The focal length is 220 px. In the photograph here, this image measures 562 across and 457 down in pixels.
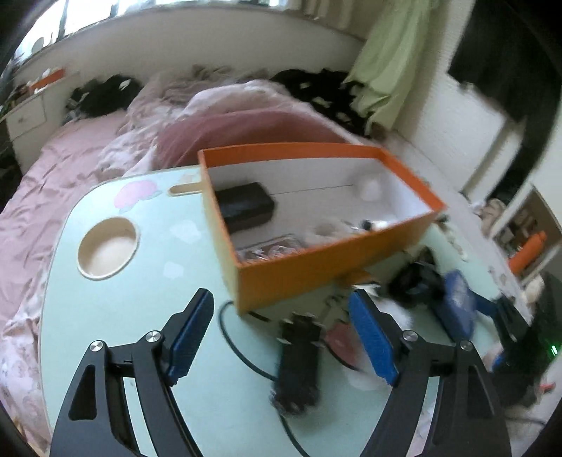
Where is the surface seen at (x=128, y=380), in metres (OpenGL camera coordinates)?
(-0.107, -0.095, -0.102)

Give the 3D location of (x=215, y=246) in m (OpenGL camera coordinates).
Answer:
(-0.056, 0.000, -0.181)

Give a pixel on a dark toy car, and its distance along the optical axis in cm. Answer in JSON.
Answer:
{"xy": [299, 366], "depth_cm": 12.0}

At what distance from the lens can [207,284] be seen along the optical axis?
168 mm

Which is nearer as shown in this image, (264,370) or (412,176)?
(264,370)

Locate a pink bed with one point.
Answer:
(87,148)

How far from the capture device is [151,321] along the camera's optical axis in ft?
0.447

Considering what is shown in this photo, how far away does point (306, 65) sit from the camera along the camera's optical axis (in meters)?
0.822

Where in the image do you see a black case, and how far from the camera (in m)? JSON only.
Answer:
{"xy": [243, 207], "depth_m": 0.189}

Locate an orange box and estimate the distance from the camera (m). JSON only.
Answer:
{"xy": [316, 270], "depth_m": 0.150}

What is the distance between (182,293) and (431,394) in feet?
0.772

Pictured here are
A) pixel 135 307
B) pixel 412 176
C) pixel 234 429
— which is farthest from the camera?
pixel 412 176

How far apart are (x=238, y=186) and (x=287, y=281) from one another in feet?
0.377

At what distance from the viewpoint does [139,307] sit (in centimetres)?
14.0

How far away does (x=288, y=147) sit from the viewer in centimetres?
19.6

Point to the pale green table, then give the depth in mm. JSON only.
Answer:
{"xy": [147, 302], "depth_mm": 144}

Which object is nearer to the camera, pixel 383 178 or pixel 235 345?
pixel 235 345

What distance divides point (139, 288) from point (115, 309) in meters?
0.029

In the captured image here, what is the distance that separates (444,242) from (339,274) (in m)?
0.211

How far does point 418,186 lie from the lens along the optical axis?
0.220 meters

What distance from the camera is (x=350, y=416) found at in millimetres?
118

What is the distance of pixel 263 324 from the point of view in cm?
15.6
